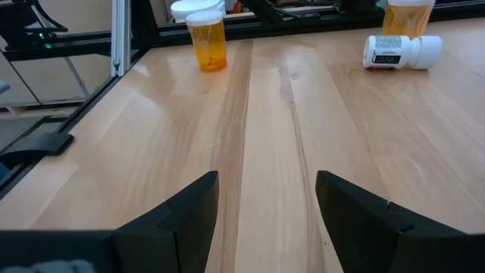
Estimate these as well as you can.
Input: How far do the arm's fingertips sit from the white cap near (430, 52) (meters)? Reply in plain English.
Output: About 0.252 meters.
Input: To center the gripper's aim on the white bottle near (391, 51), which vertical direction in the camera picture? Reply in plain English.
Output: Up, as the camera sees it.
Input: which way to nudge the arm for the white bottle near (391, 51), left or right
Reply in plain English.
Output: The answer is right.
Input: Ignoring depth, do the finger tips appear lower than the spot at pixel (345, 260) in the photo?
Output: No.
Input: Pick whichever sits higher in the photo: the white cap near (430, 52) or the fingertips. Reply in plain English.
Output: The white cap near (430, 52) is higher in the photo.
